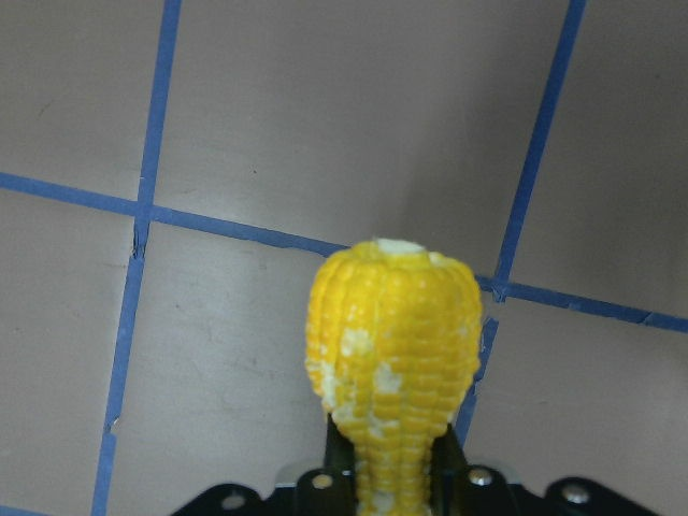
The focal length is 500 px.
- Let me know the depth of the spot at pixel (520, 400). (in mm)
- Approximately 345 mm.
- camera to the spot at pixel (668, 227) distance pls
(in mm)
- Approximately 325 mm.
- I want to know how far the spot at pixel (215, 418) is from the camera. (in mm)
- Approximately 345 mm.
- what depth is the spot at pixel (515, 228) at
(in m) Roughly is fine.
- Approximately 0.32 m.
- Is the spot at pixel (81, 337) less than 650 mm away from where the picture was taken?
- Yes.
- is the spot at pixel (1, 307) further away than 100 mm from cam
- Yes.
